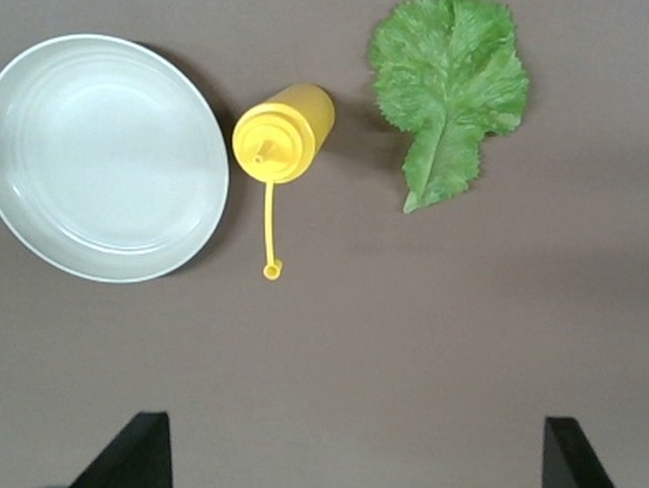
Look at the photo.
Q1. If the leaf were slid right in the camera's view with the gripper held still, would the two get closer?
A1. no

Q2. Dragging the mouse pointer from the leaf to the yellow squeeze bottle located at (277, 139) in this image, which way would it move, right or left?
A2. left

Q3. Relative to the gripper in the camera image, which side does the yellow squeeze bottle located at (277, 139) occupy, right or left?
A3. left

